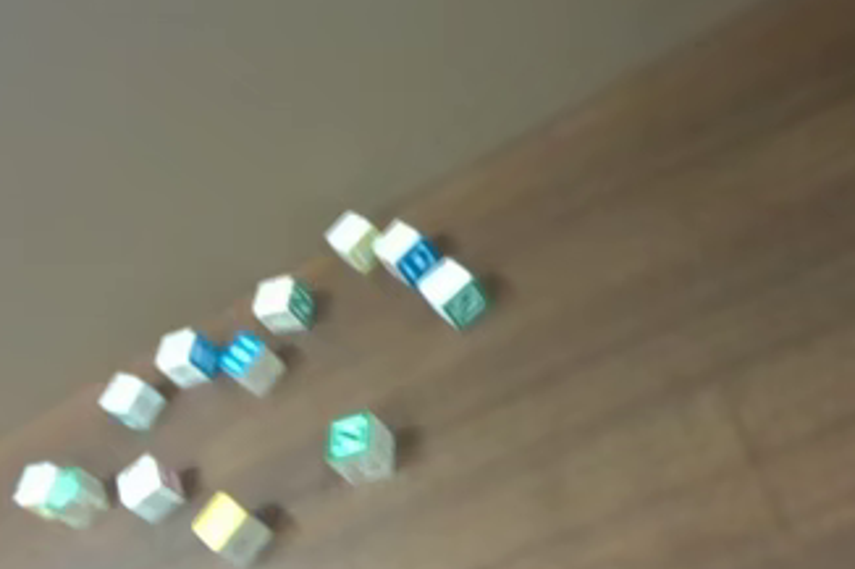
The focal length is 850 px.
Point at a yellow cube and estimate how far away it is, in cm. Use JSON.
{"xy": [229, 530], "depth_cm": 53.0}
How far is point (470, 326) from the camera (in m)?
0.579
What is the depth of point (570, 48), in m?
0.634
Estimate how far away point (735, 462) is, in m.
0.434
